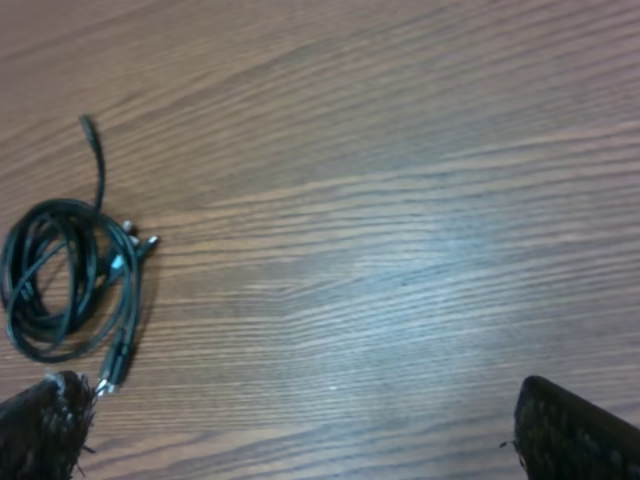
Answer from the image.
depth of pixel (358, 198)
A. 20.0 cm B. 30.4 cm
B
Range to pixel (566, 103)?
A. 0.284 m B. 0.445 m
A
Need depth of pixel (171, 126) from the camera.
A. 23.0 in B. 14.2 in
B
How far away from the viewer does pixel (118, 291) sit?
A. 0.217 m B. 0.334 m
B
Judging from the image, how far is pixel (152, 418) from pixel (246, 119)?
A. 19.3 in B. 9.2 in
B
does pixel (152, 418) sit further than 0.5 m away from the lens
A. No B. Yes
A
